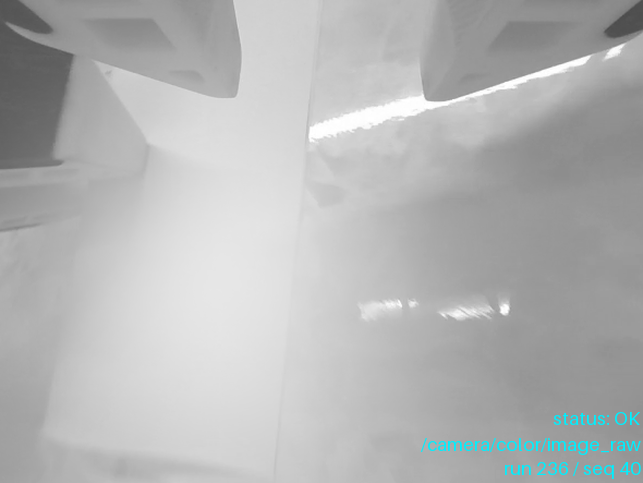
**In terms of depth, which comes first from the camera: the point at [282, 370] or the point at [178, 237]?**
the point at [282, 370]

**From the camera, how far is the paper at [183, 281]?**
15.5 centimetres

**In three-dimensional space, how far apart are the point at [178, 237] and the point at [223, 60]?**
9.2 centimetres

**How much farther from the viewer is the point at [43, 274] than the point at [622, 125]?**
10.9 centimetres

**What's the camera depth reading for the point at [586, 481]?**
8.6 centimetres

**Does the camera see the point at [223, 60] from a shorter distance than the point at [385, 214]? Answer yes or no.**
yes

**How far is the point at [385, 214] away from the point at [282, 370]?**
5.5 centimetres

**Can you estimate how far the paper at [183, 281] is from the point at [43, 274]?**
9.5 centimetres

